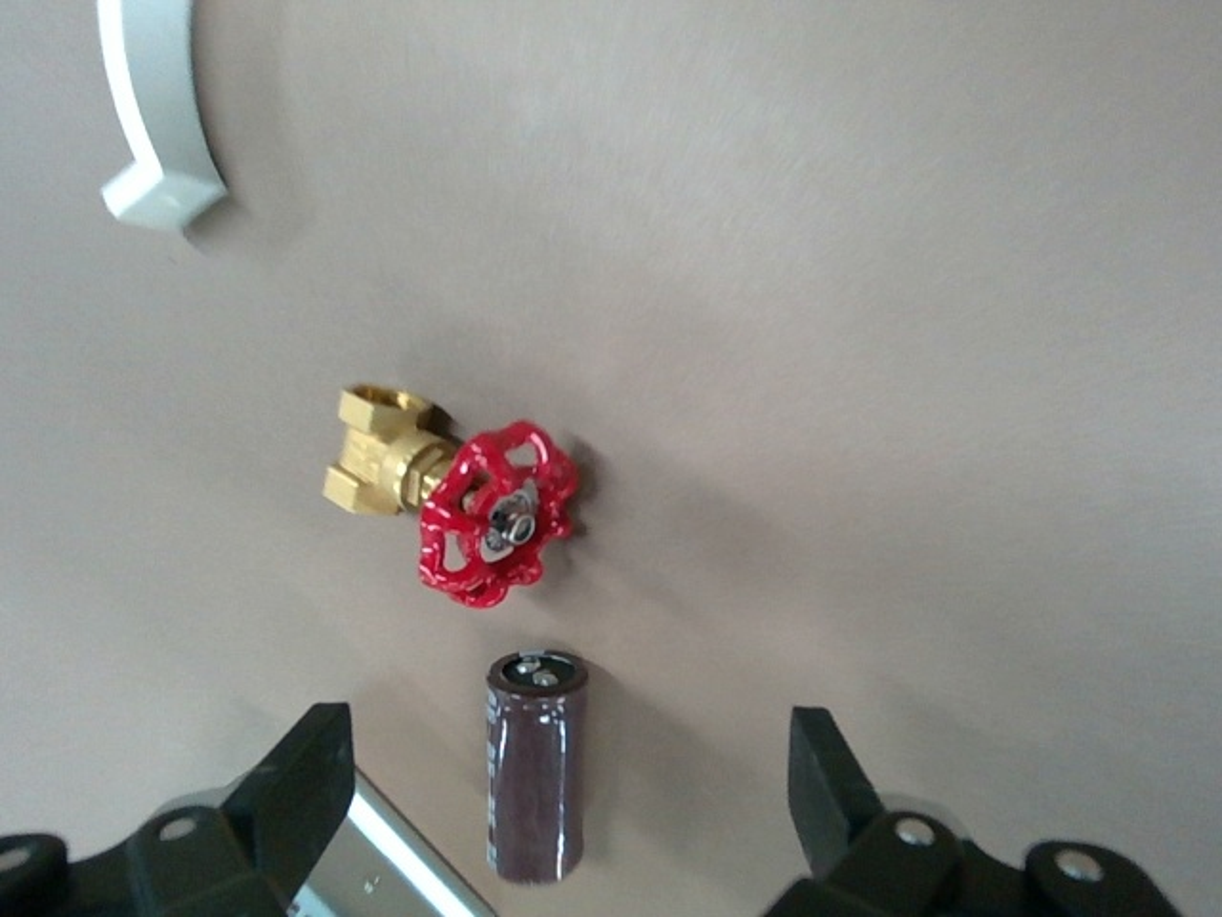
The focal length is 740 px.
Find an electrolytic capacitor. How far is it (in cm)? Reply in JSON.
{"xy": [537, 793], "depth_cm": 21.3}
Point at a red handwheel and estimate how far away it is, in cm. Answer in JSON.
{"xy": [466, 503], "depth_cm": 18.4}
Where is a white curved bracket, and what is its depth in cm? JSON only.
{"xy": [147, 106], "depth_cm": 21.9}
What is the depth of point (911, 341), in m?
0.183
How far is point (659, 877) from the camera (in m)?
0.232
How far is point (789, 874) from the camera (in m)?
0.218
